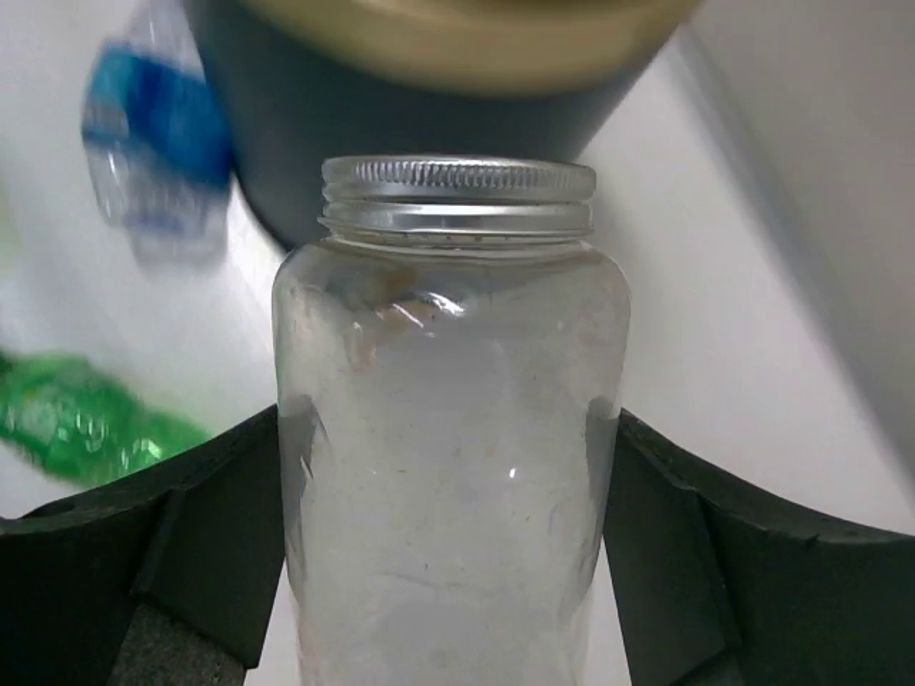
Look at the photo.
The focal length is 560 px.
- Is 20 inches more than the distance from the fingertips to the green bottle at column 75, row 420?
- Yes.
